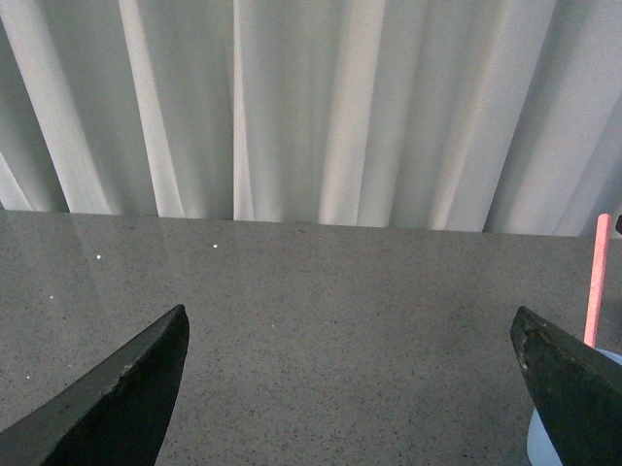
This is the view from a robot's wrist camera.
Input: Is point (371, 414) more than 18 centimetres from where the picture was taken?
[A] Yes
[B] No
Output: [A]
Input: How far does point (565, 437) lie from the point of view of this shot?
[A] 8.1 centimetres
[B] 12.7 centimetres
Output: [A]
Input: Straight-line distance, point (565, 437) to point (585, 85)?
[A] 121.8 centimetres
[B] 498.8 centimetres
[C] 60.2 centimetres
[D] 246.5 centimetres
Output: [C]
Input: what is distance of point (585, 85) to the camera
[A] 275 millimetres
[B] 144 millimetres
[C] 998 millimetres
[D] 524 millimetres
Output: [D]
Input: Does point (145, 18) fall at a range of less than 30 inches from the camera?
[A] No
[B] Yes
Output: [B]
